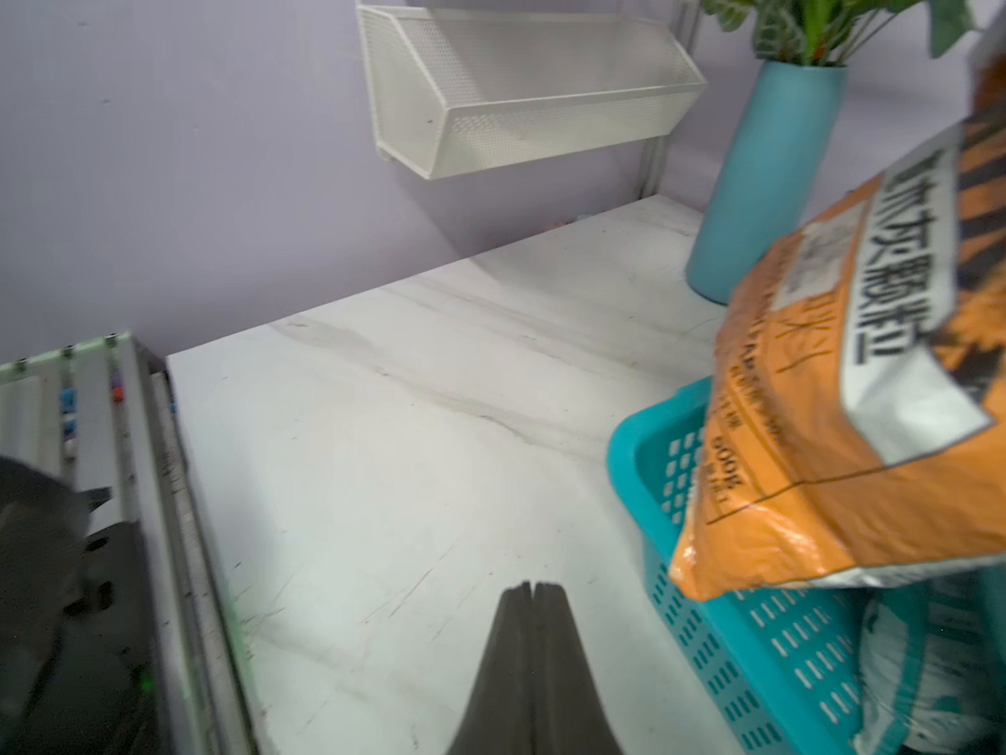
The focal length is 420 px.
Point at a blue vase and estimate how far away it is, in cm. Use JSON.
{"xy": [781, 139], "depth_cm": 38.2}
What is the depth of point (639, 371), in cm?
40.2
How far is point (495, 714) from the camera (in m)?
0.061
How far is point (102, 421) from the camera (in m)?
0.322
